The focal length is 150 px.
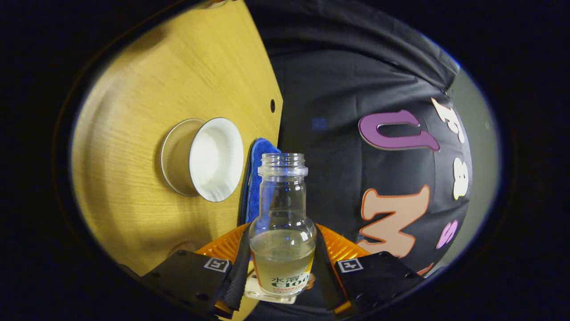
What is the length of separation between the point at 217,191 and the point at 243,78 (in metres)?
0.295

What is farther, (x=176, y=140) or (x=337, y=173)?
(x=337, y=173)

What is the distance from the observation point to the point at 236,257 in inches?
3.00

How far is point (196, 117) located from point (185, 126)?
0.050 meters

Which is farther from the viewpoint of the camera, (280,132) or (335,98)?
(280,132)

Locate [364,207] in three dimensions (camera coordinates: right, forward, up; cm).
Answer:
(27.6, 41.7, -17.3)

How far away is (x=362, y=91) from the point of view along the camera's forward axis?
17.49 inches

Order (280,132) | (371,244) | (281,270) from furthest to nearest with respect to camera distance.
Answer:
(280,132) → (371,244) → (281,270)

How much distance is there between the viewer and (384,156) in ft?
1.435

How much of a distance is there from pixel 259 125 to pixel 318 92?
0.313 meters

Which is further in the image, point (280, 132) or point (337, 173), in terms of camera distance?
point (280, 132)

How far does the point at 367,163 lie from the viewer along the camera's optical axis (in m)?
0.454

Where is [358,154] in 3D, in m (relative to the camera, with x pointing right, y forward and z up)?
(0.269, 0.472, 0.038)

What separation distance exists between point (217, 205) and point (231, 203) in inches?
1.88

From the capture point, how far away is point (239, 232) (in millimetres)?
117

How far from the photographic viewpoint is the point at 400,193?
0.383 metres

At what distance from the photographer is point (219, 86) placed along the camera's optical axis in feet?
0.655

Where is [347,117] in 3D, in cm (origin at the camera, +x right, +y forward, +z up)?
(24.7, 50.0, 21.1)

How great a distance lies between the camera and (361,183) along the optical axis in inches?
17.48

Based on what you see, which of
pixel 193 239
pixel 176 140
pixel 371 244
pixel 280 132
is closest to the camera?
pixel 176 140

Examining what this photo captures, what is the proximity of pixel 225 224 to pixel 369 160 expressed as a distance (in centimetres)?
50.2

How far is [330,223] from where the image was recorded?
0.444m

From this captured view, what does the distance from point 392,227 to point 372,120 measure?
0.473 metres
